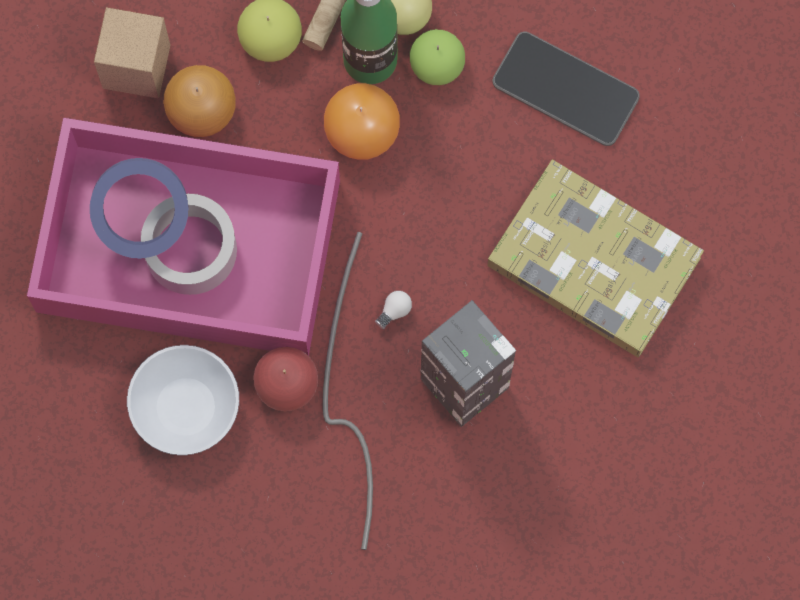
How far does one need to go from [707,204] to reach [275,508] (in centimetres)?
57.8

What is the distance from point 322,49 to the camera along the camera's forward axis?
121.01 inches

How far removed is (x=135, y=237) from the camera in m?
3.03

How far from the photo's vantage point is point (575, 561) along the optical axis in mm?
2953

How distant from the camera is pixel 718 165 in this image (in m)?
3.06

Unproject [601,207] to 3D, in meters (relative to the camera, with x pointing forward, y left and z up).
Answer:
(3.011, -0.218, 0.100)

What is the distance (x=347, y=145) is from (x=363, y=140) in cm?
1.9

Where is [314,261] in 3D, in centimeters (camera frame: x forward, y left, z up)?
(295.3, 9.1, 4.1)

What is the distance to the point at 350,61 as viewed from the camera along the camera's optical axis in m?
3.03

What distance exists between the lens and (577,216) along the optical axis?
9.870ft

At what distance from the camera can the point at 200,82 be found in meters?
3.00

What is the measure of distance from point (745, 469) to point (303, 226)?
0.55m

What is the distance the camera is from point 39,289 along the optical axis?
9.663 ft

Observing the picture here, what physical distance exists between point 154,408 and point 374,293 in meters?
0.27

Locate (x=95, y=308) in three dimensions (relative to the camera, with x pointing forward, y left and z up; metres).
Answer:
(2.947, 0.323, -0.009)

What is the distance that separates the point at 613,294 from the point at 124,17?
0.60 m

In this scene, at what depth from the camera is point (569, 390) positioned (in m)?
3.00

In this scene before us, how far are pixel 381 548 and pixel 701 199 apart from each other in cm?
52.0
